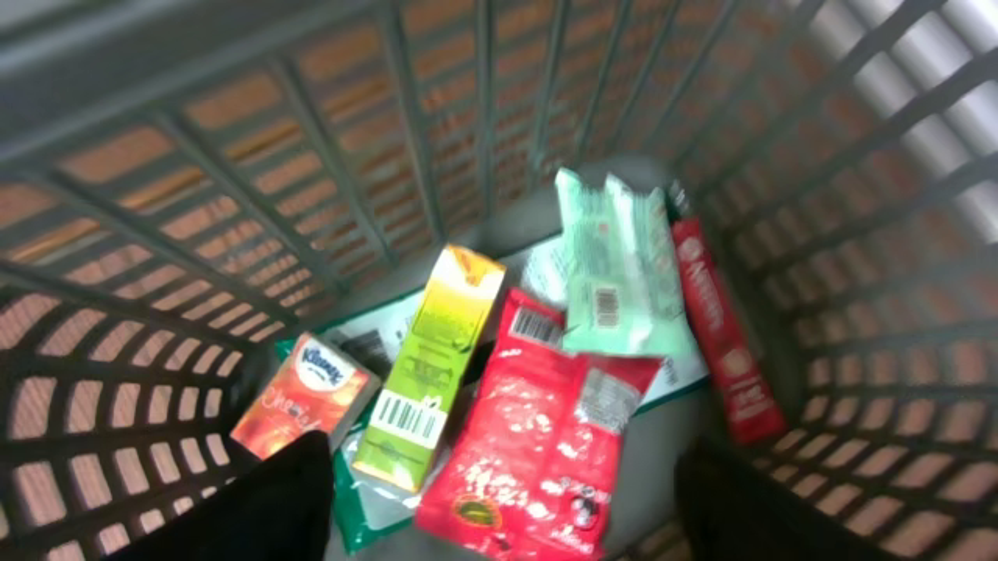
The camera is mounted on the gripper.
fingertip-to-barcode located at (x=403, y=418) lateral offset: 5.2 cm left
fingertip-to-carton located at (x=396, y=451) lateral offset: 5.5 cm left
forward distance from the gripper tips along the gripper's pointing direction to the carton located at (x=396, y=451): 12.8 cm
